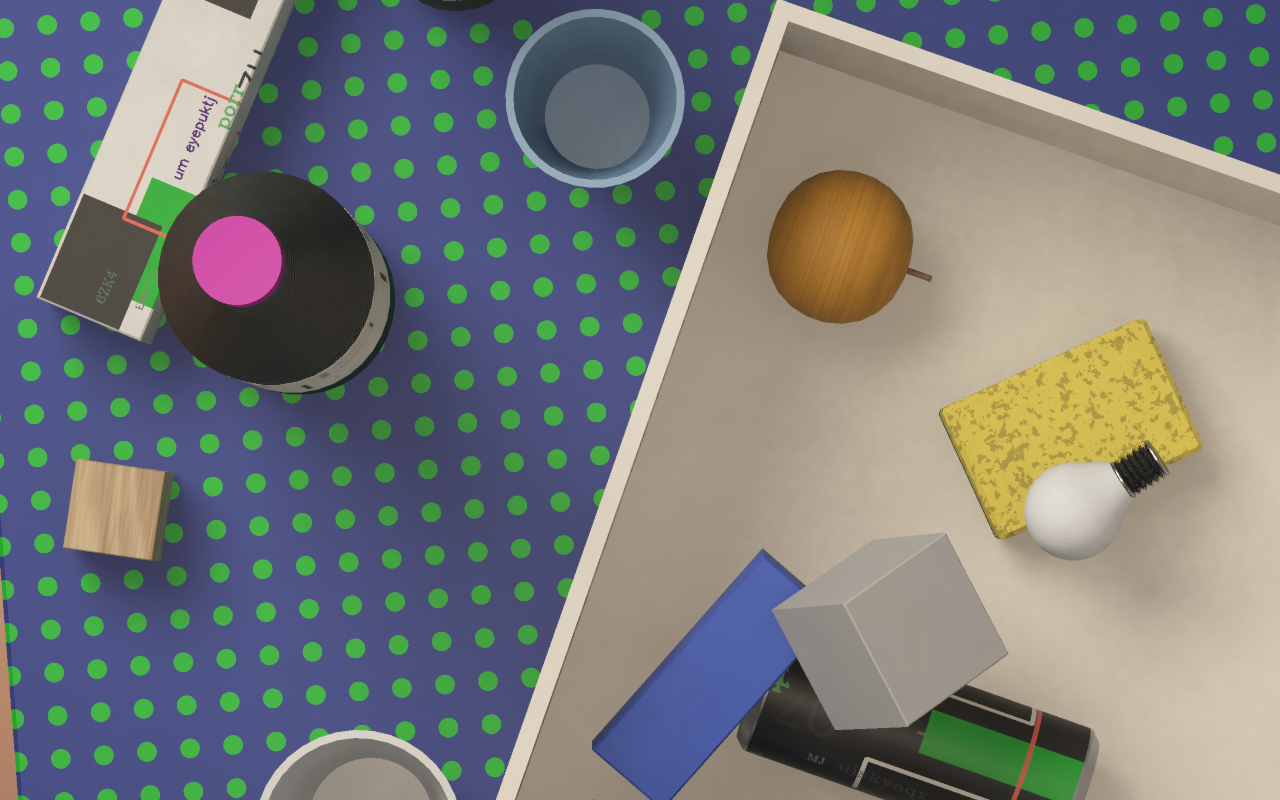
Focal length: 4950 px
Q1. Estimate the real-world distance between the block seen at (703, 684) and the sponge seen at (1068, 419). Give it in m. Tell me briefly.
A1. ~0.18 m

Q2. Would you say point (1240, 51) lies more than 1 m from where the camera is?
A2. Yes.

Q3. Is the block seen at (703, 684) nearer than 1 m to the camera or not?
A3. No.

